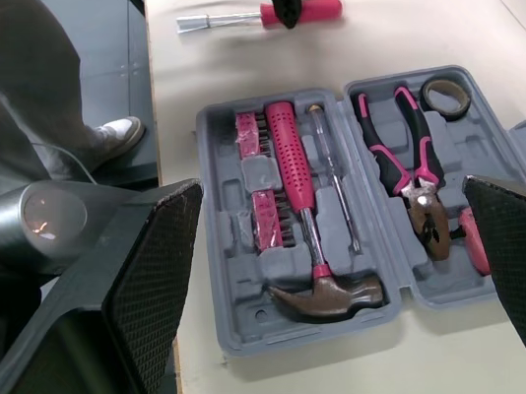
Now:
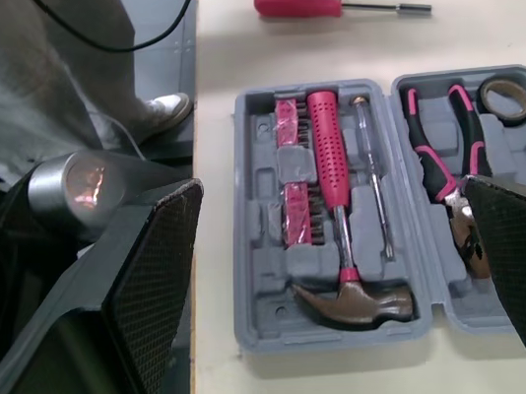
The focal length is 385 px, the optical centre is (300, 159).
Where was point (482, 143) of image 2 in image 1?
[429, 138]
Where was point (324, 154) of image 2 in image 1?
[286, 161]
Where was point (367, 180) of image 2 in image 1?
[329, 182]
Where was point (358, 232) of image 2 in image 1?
[325, 231]
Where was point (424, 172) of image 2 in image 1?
[380, 169]
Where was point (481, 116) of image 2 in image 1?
[425, 114]
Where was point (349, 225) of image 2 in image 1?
[316, 225]
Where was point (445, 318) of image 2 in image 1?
[413, 300]
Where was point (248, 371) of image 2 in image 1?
[235, 377]
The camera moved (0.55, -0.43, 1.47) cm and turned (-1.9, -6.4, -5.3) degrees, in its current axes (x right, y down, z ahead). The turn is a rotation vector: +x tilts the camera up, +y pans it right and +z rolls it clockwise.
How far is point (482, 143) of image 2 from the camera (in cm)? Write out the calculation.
In image 1: (429, 138)
Lens distortion: small
With the camera's turn undone = (429, 138) rotated by (1.9, 6.4, 5.3) degrees = (481, 139)
Disparity in y = 139 − 143 = -4 px, too small to triangulate
Depth ≈ 28.5 cm
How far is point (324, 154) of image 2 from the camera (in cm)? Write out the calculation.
In image 1: (286, 161)
Lens distortion: small
With the camera's turn undone = (286, 161) rotated by (1.9, 6.4, 5.3) degrees = (329, 149)
Disparity in x = 329 − 324 = 5 px, too small to triangulate
Depth ≈ 28.9 cm
